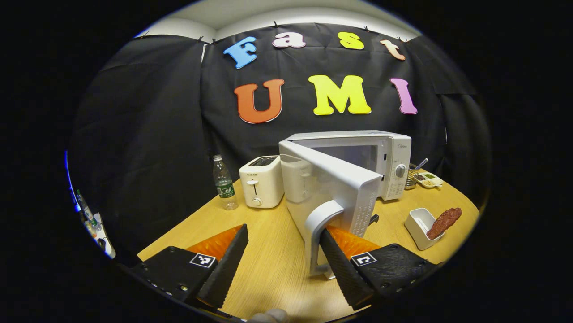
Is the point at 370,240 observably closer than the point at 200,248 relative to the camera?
No

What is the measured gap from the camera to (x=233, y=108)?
746mm

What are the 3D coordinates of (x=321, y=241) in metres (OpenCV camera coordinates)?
(0.037, 0.088, 0.121)

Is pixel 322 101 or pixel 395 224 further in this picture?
pixel 322 101

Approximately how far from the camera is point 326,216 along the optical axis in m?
0.121

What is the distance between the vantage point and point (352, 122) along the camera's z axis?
714mm

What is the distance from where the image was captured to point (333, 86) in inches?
26.80

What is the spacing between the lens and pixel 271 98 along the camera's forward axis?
2.397ft

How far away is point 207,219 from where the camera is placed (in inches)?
15.87

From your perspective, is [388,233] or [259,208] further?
[259,208]

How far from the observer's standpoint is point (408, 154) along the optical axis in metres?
0.313

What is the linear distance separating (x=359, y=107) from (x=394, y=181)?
550 mm

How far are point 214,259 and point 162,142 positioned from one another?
79.2cm

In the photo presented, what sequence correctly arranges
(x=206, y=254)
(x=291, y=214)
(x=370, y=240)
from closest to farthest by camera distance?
(x=206, y=254), (x=370, y=240), (x=291, y=214)

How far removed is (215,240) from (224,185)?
375 millimetres

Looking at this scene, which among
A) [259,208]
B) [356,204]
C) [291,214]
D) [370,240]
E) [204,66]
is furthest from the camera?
[204,66]

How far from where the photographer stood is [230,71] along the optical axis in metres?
0.691

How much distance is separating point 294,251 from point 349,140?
1.157 feet

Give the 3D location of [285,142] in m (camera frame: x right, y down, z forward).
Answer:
(0.002, -0.061, 0.360)

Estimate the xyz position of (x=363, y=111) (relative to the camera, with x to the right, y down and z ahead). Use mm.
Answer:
(453, -346, 685)

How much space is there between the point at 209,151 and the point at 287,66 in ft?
2.521

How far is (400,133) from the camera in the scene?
2.138ft

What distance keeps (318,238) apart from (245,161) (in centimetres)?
74.9
